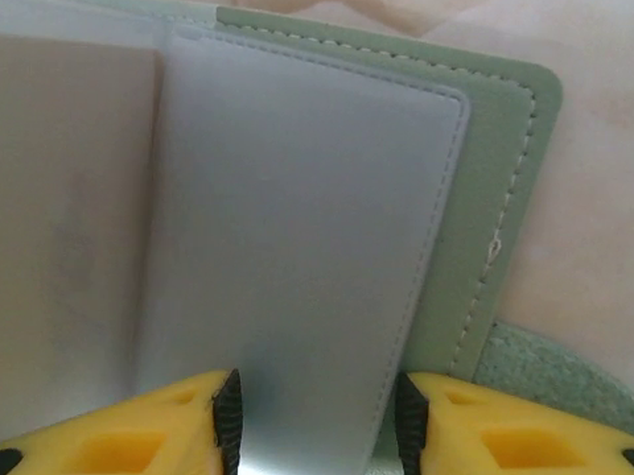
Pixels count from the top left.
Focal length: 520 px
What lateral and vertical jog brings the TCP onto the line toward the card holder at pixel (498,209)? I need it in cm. 2.8cm right and 3.5cm up.
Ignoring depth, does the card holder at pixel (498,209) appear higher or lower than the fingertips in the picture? Higher.
